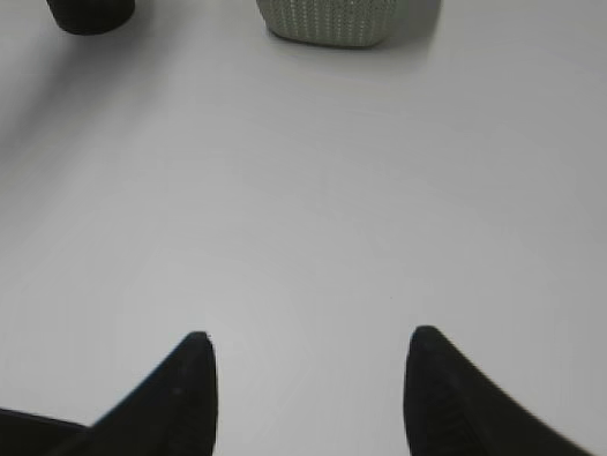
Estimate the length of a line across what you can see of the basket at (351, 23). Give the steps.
Physical size ~ 11.4 cm
Edges: (267, 23), (395, 23)
Apparent size = 395 - 267 = 128 px
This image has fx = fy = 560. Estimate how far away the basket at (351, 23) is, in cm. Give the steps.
Depth = focal length * physical size / apparent size = 560 * 11.4 / 128 = 49.9 cm
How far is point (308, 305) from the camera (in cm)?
37.8
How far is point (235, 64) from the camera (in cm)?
50.8
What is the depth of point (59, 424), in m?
0.34
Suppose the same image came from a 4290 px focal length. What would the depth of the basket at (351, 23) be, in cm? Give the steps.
Depth = focal length * physical size / apparent size = 4290 * 11.4 / 128 = 382.1 cm
